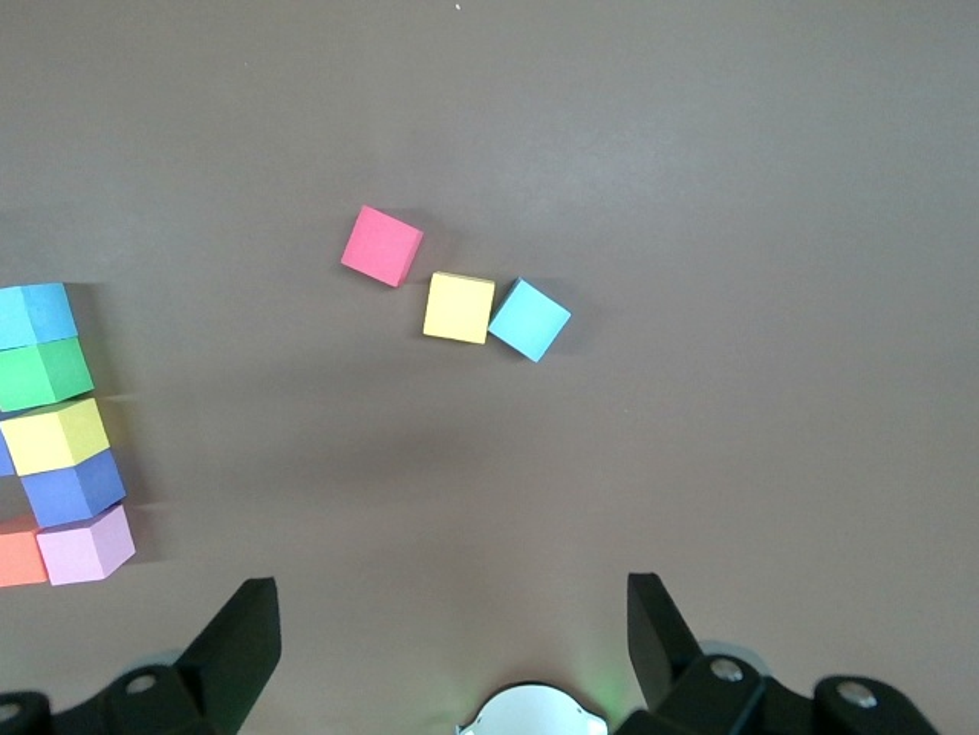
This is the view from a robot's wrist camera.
**Question:** How much jaw opening does the red-pink block seen at (383,245) require?
(1) 0.019 metres
(2) 0.034 metres
(3) 0.010 metres
(4) 0.063 metres
**Answer:** (4)

**Question:** the blue cube seen at (528,322), width
(1) 0.061 metres
(2) 0.392 metres
(3) 0.210 metres
(4) 0.113 metres
**Answer:** (1)

